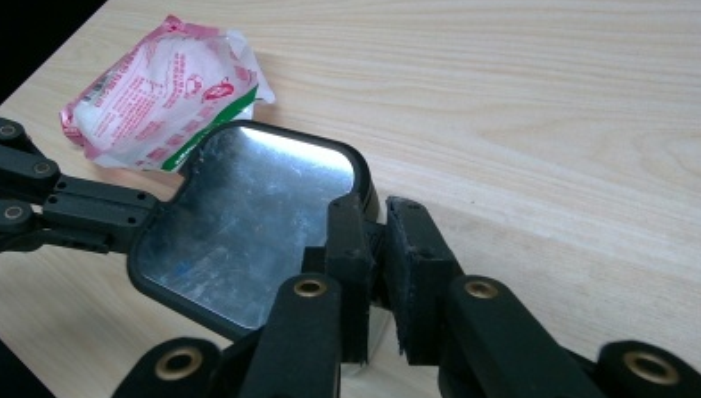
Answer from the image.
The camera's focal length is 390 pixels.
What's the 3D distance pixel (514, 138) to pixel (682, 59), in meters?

0.101 m or so.

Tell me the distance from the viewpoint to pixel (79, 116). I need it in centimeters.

About 30.0 cm from the camera.

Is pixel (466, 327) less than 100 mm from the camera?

yep

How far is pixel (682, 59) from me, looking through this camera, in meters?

0.220 m, roughly.

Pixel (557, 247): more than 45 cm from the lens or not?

nope

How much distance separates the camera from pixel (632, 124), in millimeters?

It's 207 mm away.

